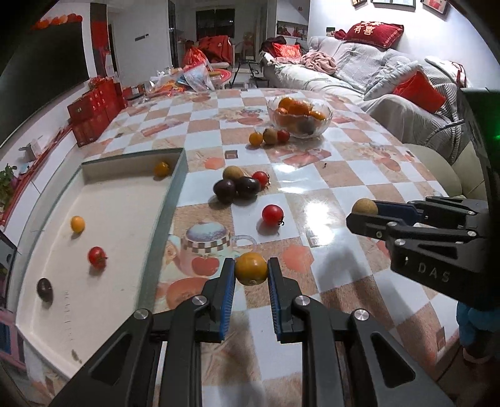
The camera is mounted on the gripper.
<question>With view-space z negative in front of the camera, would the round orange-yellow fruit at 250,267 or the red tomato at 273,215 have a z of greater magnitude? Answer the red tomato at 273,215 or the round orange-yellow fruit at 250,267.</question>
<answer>The red tomato</answer>
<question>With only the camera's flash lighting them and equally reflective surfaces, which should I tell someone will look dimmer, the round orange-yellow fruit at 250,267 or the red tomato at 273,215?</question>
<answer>The red tomato</answer>
